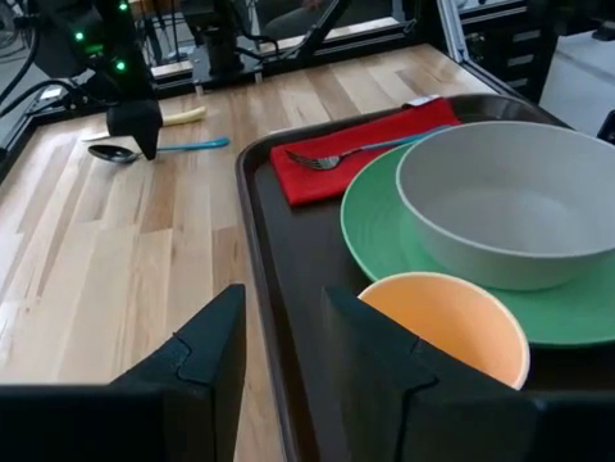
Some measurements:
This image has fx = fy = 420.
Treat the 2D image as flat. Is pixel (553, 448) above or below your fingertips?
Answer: Below.
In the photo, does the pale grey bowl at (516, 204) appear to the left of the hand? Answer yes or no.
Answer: No.
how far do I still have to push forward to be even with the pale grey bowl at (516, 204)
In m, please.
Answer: 0.267 metres.
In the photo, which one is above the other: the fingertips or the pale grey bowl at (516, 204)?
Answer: The pale grey bowl at (516, 204).
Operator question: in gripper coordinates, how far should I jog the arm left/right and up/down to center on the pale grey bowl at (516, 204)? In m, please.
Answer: 0.231 metres to the right; 0.047 metres down.
